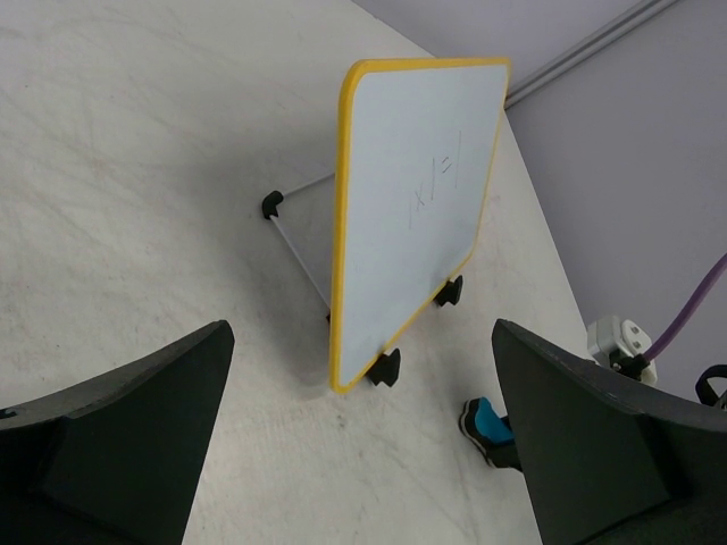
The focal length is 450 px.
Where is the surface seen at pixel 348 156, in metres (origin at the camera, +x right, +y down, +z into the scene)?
(-0.009, -0.062, 0.223)

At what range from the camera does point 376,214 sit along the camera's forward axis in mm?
273

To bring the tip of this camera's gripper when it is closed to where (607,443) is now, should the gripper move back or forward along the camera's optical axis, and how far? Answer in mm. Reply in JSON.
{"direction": "back", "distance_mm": 70}

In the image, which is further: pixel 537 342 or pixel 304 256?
pixel 304 256

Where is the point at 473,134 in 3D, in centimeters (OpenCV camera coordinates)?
(9.6, -13.0, 39.9)

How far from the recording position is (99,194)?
0.855 ft

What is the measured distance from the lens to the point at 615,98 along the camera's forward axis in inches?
32.20

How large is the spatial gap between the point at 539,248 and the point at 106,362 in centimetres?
70.2

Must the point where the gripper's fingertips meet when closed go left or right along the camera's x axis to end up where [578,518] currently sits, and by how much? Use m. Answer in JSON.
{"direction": "right", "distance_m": 0.046}

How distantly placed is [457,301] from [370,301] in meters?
0.189

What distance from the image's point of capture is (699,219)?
2.406ft

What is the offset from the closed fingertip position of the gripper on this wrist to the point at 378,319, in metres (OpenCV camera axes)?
(0.011, 0.012, 0.178)

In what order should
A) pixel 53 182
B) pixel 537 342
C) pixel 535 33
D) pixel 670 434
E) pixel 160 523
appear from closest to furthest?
pixel 670 434, pixel 160 523, pixel 537 342, pixel 53 182, pixel 535 33

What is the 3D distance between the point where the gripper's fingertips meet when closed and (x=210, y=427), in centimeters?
5.5

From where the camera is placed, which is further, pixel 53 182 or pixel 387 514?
pixel 387 514

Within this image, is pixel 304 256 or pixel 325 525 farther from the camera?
pixel 304 256

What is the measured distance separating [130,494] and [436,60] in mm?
284

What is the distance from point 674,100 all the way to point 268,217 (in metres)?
0.777

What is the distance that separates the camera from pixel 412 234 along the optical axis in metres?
0.338

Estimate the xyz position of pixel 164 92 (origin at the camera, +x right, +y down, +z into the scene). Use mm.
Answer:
(-146, -136, 320)

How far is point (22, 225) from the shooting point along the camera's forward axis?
227 millimetres

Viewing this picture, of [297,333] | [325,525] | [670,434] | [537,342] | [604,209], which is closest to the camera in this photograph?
[670,434]

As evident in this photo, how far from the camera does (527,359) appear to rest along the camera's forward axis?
119 mm

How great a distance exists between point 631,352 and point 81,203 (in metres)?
0.386

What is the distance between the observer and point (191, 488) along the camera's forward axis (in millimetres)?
116

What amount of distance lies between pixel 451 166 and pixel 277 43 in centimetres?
22.2

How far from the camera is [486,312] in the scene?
553 mm
